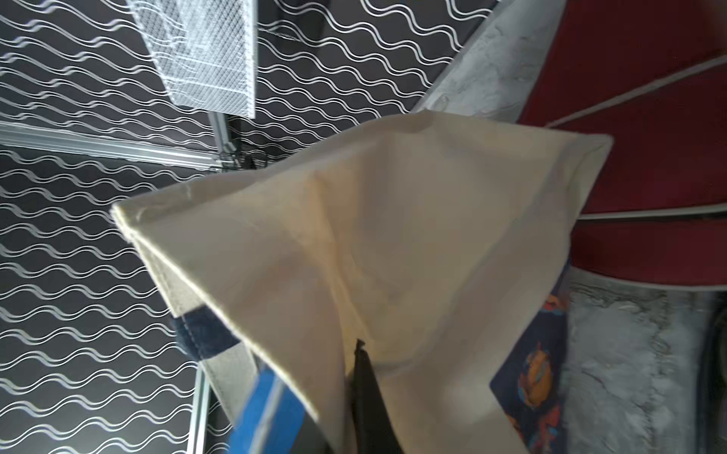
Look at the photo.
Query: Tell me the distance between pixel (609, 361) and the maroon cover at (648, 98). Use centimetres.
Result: ~18.9 centimeters.
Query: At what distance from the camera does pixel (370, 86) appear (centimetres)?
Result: ~51.6 centimeters.
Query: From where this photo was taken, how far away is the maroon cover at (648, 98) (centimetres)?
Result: ~17.1 centimeters.
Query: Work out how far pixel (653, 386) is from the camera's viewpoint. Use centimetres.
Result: ~18.6 centimeters.
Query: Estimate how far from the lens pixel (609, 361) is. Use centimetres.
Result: ~21.0 centimeters.
